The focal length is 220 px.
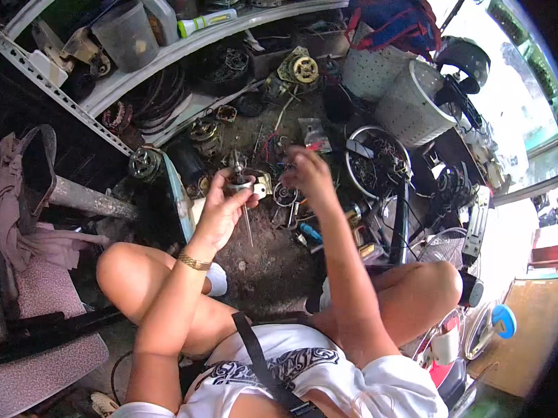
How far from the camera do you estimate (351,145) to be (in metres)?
0.738

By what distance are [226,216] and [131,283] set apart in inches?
8.02

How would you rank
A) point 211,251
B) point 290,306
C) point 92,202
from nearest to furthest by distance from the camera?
point 211,251
point 92,202
point 290,306

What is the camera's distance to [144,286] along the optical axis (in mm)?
293

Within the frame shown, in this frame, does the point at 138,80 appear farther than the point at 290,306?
No

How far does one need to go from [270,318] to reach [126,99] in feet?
3.015

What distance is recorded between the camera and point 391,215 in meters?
0.803

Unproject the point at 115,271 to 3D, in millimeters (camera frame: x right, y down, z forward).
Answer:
(-272, 107, 275)

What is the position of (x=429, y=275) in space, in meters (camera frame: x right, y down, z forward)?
(0.303, 0.128, 0.334)

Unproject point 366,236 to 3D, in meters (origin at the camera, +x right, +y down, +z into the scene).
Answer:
(0.342, 0.106, 0.786)

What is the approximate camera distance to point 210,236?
31.4 centimetres

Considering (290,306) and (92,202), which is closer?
(92,202)

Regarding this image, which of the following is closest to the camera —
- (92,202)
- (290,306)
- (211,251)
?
(211,251)

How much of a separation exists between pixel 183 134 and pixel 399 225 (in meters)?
0.852

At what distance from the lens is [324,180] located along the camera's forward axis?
38.5 cm

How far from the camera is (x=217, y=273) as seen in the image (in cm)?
64.0

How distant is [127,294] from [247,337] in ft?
0.699

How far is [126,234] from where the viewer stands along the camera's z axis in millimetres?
693

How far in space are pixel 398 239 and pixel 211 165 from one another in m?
0.691

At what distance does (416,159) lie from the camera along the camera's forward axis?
0.791 meters

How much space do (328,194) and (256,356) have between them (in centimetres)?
29.4

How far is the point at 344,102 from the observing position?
859 mm

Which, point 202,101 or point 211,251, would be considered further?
point 202,101
